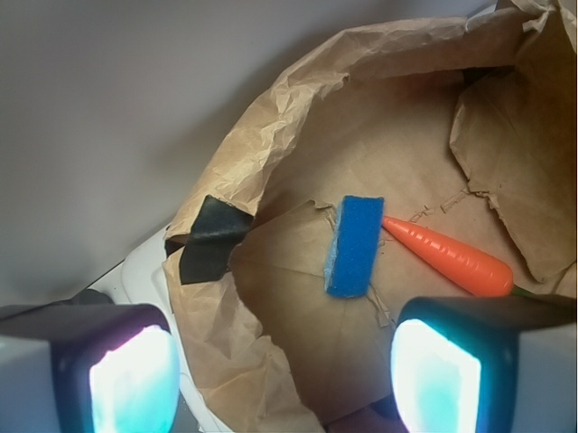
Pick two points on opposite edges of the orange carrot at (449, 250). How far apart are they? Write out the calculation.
Real span ≈ 2.5 cm
Edges: (438, 272), (455, 239)
Span in pixels = √((455 - 438)² + (272 - 239)²) = 37 px
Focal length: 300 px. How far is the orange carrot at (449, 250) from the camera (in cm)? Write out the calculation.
Distance from the camera = focal length × real span / span in pixels = 300 × 2.5 / 37 = 20.3 cm
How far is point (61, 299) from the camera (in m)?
0.253
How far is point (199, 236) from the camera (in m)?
0.128
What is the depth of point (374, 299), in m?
0.210
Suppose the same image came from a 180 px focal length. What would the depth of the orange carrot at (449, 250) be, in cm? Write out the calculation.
Distance from the camera = focal length × real span / span in pixels = 180 × 2.5 / 37 = 12.2 cm
